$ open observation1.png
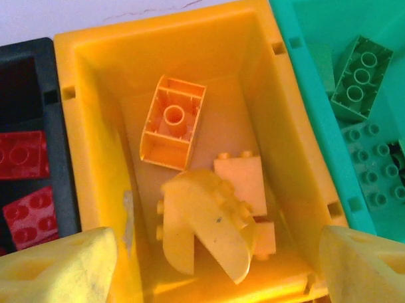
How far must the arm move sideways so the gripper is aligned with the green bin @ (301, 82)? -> I need to move sideways to line up with the green bin @ (301, 82), and the move is 5 cm to the right.
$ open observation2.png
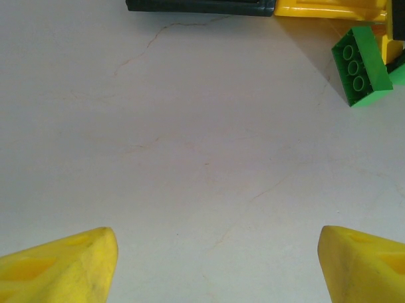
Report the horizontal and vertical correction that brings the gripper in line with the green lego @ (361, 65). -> In the wrist camera view, aligning the jaws with the green lego @ (361, 65) takes a move of 13 cm to the right and 4 cm up.
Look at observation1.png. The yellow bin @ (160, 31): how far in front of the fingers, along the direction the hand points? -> The approach depth from the fingertips to the yellow bin @ (160, 31) is about 9 cm.
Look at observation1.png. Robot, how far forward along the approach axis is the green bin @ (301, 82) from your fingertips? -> Ignoring sideways offset, the green bin @ (301, 82) is ahead of the fingertips along the tool axis by 7 cm.
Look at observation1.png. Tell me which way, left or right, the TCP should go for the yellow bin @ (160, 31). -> The yellow bin @ (160, 31) is positioned to the gripper's left.
